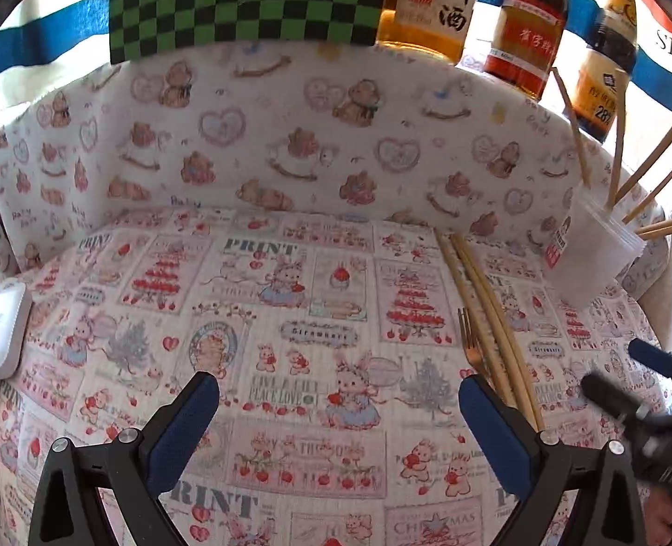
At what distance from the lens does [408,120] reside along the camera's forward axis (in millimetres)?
182

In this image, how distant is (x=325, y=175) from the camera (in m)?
0.217

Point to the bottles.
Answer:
[524,37]

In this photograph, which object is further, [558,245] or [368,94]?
[558,245]

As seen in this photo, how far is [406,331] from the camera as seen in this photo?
16.9 cm

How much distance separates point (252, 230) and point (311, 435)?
0.156 meters

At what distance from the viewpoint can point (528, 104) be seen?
0.159 meters

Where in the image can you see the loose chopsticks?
(499, 316)

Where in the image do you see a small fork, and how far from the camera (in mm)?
(470,335), 172 mm

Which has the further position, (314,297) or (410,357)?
(314,297)

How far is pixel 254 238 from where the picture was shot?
210 millimetres

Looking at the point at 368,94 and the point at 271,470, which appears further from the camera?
the point at 368,94

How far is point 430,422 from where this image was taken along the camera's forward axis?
0.129m

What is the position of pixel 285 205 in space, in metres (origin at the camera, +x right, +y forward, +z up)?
(-0.042, 0.235, 0.057)

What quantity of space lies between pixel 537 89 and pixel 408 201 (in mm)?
173

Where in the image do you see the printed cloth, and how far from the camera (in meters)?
[291, 307], 0.170 meters

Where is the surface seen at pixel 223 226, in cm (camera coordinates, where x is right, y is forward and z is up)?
(-9.0, 21.6, 3.8)

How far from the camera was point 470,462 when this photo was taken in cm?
11.3

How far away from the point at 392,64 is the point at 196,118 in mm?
141

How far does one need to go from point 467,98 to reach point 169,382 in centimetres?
26.3

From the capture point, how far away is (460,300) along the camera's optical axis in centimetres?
19.4

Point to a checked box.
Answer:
[244,18]
